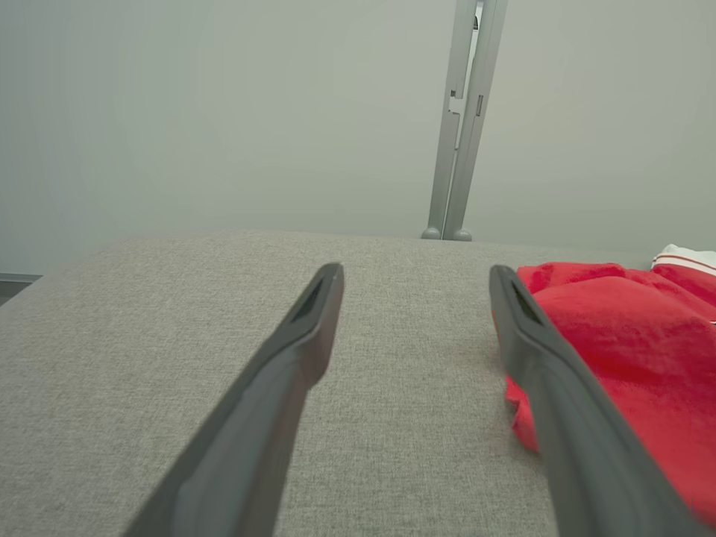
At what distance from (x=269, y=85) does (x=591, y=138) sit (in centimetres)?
58.1

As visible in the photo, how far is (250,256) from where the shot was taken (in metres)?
0.377

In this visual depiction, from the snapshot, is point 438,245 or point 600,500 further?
point 438,245

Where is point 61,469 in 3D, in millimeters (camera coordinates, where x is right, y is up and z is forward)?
(-152, -103, 201)

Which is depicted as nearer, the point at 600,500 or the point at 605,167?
the point at 600,500

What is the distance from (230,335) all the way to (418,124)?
50.7 cm

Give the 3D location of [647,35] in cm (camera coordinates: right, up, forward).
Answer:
(47.6, 38.8, 52.0)

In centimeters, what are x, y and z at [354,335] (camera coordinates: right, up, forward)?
(-0.2, -5.0, 27.4)

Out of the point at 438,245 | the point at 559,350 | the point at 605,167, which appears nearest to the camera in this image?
the point at 559,350

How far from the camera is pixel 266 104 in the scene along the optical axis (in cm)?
63.5

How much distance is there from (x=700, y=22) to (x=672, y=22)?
51 mm

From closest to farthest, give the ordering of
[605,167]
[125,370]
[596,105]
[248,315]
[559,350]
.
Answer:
[559,350]
[125,370]
[248,315]
[596,105]
[605,167]

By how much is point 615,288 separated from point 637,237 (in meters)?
0.668

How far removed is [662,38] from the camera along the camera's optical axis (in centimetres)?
51.9

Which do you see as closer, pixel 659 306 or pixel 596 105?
pixel 659 306

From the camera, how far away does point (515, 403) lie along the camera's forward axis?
0.719ft

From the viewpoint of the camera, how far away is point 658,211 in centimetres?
67.4

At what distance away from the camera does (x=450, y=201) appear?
702mm

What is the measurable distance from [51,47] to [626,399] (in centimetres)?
88.8

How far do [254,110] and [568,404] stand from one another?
2.249 feet

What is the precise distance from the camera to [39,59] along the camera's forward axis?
0.620m

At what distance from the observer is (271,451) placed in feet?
0.216

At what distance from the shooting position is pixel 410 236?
2.454 ft
